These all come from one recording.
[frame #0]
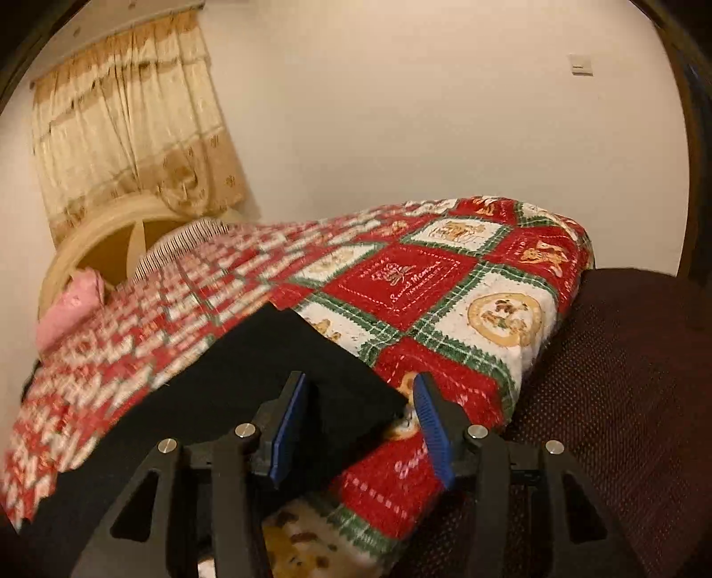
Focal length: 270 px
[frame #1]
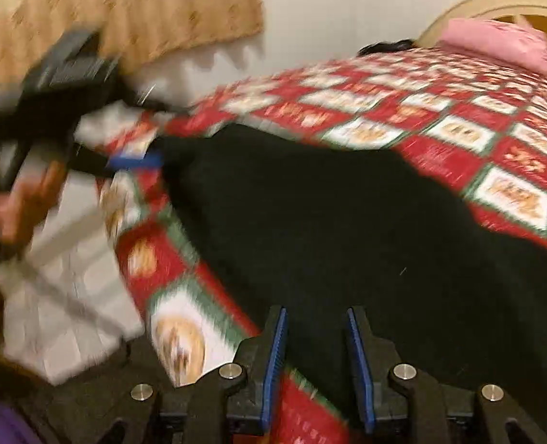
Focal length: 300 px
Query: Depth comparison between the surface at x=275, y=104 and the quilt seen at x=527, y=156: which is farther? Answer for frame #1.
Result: the surface at x=275, y=104
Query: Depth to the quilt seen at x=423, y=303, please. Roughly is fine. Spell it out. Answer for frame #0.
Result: eighteen centimetres
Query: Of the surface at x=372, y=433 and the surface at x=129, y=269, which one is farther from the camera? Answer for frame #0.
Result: the surface at x=129, y=269
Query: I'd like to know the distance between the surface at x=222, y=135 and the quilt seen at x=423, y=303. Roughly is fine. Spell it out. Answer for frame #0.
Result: one hundred ninety-seven centimetres
